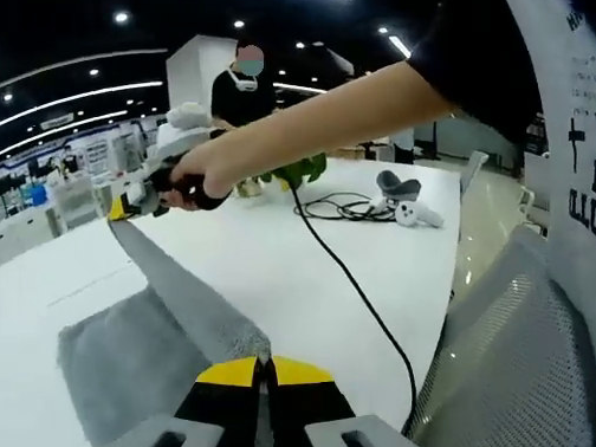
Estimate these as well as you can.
1. From the viewpoint of this shot, is the spot at pixel 246,334 under 8 cm away?
no
2. Tell me the distance between the spot at pixel 396,386 and the spot at pixel 246,334. Use cm.
20
3. i need the depth for the spot at pixel 427,270
Use cm.
42
4. Quick check: how far is the spot at pixel 478,265 from the spot at pixel 401,174 in cm?
132
5. Okay, how far behind the spot at pixel 407,365 does the spot at pixel 313,321 sit in cm?
8
6. Based on this photo, what's the distance between the spot at pixel 407,365 and the spot at pixel 427,270 in cm?
23
7. At what distance from the camera does the spot at pixel 478,265 appear in cm?
180
